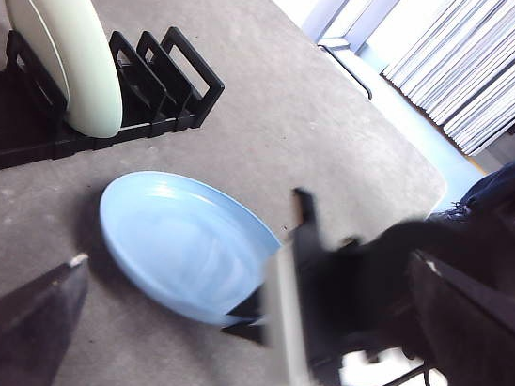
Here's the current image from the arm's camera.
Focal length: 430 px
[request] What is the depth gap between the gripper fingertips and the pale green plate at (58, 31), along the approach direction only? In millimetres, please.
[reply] 247
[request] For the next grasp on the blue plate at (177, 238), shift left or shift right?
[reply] left
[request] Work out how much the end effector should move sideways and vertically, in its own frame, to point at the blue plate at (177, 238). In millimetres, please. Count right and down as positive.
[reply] [-77, 158]
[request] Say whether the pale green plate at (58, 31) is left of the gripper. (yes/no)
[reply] yes
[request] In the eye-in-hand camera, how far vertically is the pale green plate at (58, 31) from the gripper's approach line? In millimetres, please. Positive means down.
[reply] -51
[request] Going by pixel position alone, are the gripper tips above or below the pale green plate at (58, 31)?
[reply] below
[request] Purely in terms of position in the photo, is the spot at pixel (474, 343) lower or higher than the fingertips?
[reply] lower
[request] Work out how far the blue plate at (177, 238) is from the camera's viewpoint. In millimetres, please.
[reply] 446
